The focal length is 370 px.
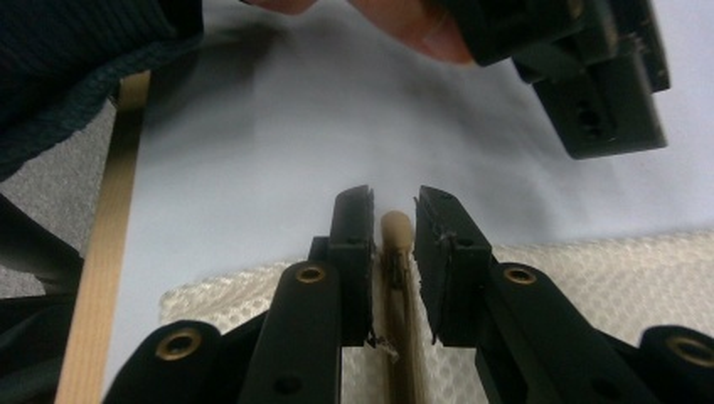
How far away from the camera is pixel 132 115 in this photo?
17.5cm

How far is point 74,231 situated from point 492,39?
0.918 meters

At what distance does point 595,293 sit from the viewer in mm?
118

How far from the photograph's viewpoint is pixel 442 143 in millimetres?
149

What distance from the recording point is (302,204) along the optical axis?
0.140 m

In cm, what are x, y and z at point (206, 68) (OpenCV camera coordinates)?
(-7.0, -6.3, 17.0)

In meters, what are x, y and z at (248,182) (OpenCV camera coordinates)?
(-0.042, -0.008, 0.144)

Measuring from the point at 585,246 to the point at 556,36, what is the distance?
0.080 metres

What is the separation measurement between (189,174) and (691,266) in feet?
0.601

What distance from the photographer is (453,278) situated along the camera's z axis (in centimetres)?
7.1

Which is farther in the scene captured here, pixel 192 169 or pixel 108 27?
pixel 192 169

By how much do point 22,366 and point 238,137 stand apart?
18.4 cm

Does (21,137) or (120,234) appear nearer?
(21,137)

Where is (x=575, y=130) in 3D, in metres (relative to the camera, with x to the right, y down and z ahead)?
(0.062, -0.020, 0.102)

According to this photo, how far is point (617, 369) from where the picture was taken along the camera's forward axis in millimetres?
47

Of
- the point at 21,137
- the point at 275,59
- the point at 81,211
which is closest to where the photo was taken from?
the point at 21,137

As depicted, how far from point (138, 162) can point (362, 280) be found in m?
0.122

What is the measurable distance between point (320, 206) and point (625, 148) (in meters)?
0.097

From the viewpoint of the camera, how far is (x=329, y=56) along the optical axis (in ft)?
0.561

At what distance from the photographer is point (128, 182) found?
6.22 inches

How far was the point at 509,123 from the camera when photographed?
0.498ft

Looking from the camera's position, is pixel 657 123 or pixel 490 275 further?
pixel 657 123

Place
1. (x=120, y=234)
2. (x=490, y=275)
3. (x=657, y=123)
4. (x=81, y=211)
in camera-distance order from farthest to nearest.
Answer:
(x=81, y=211) > (x=120, y=234) > (x=657, y=123) > (x=490, y=275)
